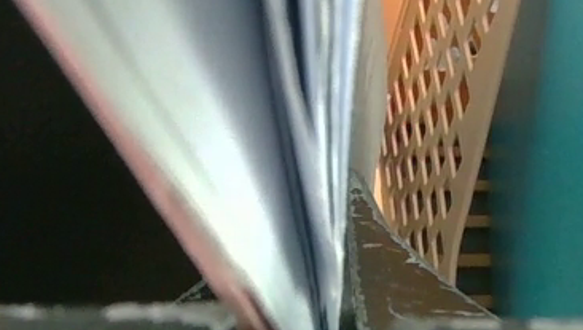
Determine whether the spot at column 277, row 88 is positioned farther from the camera than the spot at column 477, row 7. Write 1 for yes and 0 for no.
0
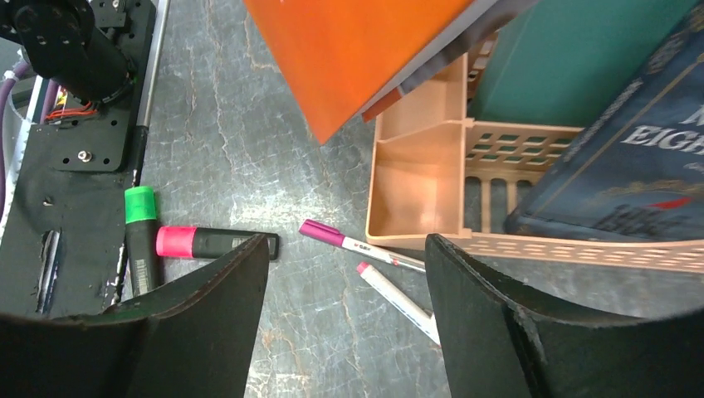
Determine whether the spot at column 135, row 108 is positioned farther from the camera than the spot at column 442, row 293. Write 1 for yes and 0 for no.
1
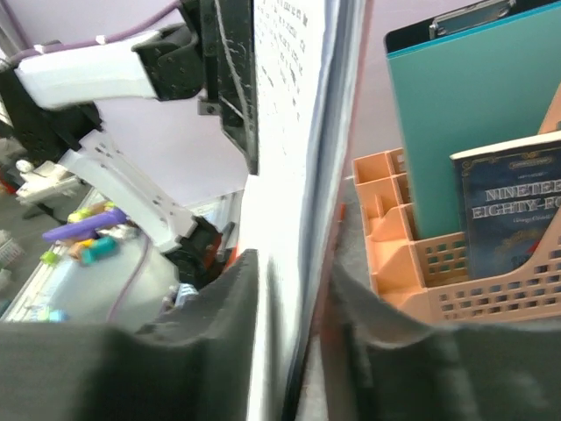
Determine whether the spot at column 13, row 377 is positioned farther from the camera than the spot at column 137, row 181. Write 1 for yes and 0 for no.
0
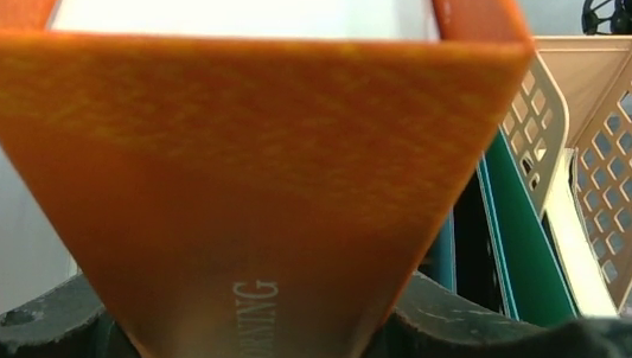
Determine whether the spot at column 129, row 243 is positioned farther from the camera than the spot at column 617, row 40. Write 1 for yes and 0 for no.
0
